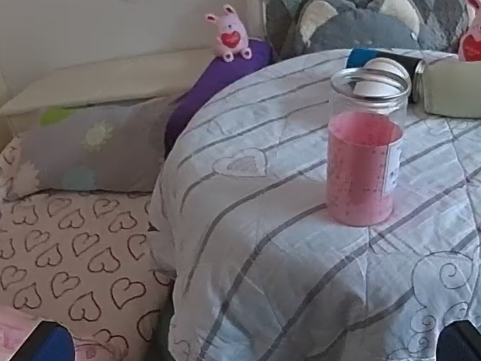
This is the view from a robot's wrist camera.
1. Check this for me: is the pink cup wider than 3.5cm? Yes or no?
yes
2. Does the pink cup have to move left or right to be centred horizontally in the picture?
left
